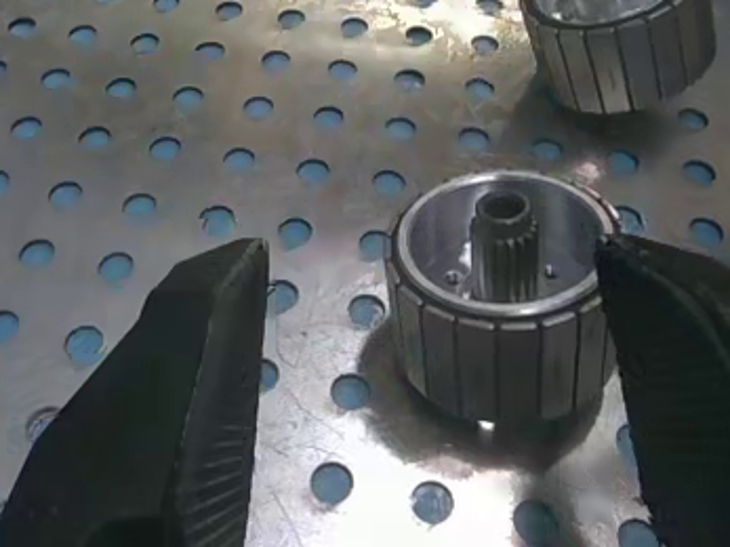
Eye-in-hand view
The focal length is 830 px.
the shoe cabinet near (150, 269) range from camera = not in frame
pixel (392, 440) camera distance = 12.8 cm
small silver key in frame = no
deeper of the roller near (501, 314) and pixel (386, 299) = pixel (386, 299)
